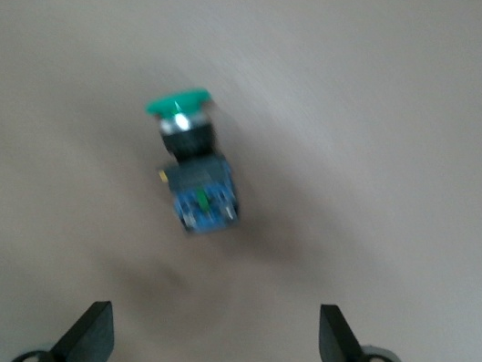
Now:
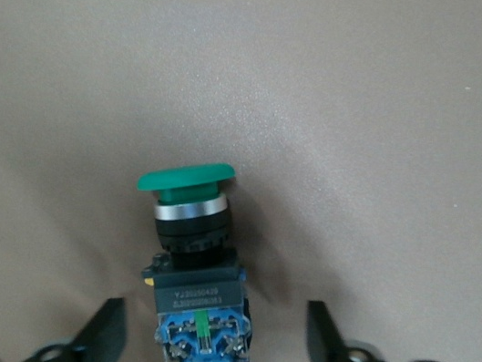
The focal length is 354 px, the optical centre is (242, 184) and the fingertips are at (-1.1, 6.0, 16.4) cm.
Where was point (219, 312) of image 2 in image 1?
[212, 189]
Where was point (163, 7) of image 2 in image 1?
out of view
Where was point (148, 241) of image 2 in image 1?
[160, 156]
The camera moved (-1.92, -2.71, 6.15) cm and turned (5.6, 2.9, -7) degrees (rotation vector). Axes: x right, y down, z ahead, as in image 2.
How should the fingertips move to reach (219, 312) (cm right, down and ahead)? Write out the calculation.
Same point in image 1: (212, 189)
Lens distortion: small
Without the rotation = (212, 189) rotated by (-5.6, -2.9, 7) degrees = (191, 219)
Shift in y = 219 - 312 = -93 px
Pixels from centre = 219 - 184 = 35 px
Depth = (focal length * move down - pixels from centre * move ahead) / shift = (354 * (-2.71) - 35 * 6.15) / (-93) = (-959.34 - 215.25) / (-93) = -1174.59 / (-93) = 12.6 cm
Right of the camera = (x - centre x) * depth / focal length = (219 - 242) * 12.6 / 354 = -0.8 cm
Down from the camera = (y - centre y) * depth / focal length = (312 - 184) * 12.6 / 354 = 4.6 cm
Offset = (right, down, depth) - fingertips = (-0.8, 4.6, 12.6) - (-1.1, 6.0, 16.4) = (0.3, -1.4, -3.8) cm
Between the fingers? no
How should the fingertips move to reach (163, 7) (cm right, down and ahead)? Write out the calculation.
Same point in image 1: out of view, so can't triangulate
Depth by eye: about 15.2 cm
Right of the camera = (x - centre x) * depth / focal length = (163 - 242) * 15.2 / 354 = -3.4 cm
Down from the camera = (y - centre y) * depth / focal length = (7 - 184) * 15.2 / 354 = -7.6 cm
Offset = (right, down, depth) - fingertips = (-3.4, -7.6, 15.2) - (-1.1, 6.0, 16.4) = (-2.3, -13.6, -1.2) cm
Between the fingers? no
